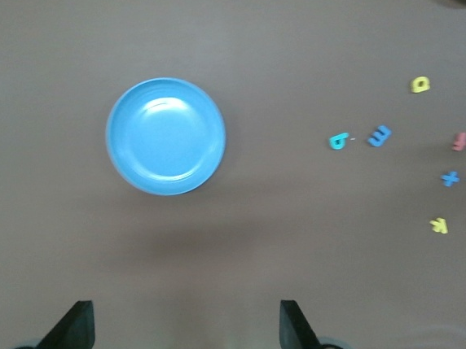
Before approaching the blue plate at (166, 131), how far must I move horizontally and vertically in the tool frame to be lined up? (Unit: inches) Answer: left: 2.4, up: 5.0
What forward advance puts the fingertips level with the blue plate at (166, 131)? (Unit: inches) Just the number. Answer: 15.6
